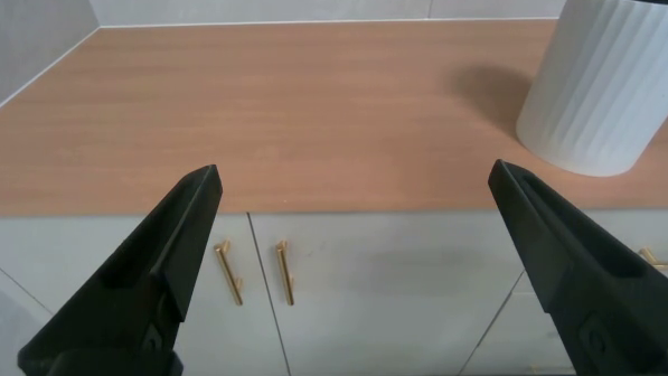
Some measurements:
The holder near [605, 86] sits 37.7 cm from the camera.
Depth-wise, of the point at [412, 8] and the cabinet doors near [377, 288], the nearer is the cabinet doors near [377, 288].
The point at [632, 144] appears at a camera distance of 41.2 cm.
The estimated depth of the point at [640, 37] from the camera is 33.9 cm.
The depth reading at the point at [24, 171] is 45.9 cm.
